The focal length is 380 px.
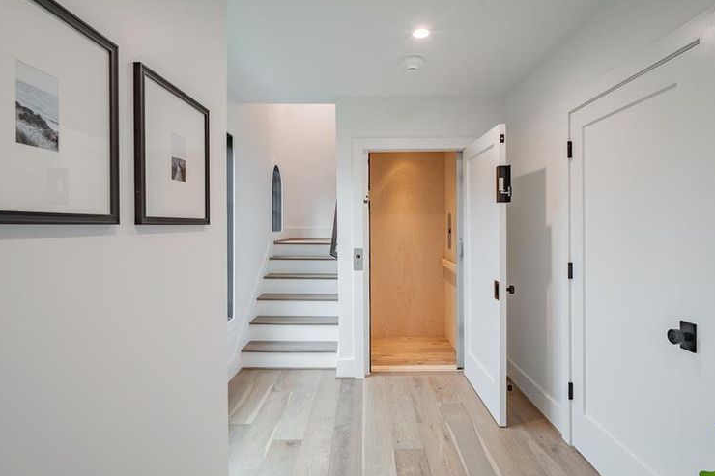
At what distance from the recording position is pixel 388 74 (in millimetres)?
2722

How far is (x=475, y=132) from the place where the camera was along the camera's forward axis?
10.5ft

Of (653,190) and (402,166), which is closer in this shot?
(653,190)

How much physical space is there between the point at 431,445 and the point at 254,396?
1.38m

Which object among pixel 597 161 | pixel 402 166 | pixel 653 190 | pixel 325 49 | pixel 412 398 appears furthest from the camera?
pixel 402 166

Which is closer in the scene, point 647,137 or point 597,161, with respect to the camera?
point 647,137

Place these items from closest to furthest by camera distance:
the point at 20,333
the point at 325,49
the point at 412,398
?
the point at 20,333 < the point at 325,49 < the point at 412,398

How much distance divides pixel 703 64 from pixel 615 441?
1679 millimetres

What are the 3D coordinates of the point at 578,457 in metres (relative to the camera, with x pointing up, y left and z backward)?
(-1.21, -1.22, -2.07)

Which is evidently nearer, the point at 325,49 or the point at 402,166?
the point at 325,49

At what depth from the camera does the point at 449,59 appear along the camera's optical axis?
8.09ft

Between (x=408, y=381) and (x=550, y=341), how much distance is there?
121cm

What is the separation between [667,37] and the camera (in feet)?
4.69

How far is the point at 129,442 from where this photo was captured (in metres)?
0.91

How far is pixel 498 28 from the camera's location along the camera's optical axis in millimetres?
2072

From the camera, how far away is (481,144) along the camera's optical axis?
2.74 m

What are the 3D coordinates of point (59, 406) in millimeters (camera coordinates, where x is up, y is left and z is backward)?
(-309, 546, -718)

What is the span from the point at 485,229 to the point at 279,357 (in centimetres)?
211

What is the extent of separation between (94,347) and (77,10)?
2.20 ft

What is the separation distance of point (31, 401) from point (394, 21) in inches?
82.9

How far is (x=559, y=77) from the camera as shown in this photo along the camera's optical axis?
228 centimetres

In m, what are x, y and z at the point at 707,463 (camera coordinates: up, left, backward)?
(-0.80, -1.24, -1.31)

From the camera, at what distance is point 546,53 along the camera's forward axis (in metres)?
2.37
